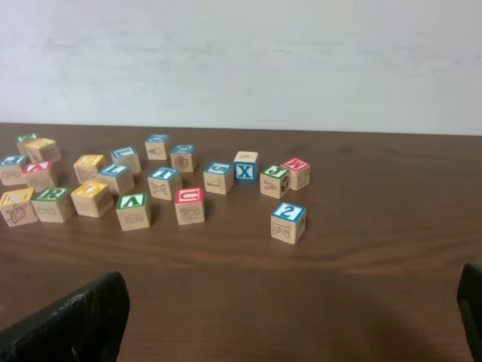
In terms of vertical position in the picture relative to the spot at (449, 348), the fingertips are further up.
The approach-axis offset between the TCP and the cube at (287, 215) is 22.6 centimeters.
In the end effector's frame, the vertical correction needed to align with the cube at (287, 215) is 10.7 centimeters down.
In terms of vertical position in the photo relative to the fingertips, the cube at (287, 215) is further up.
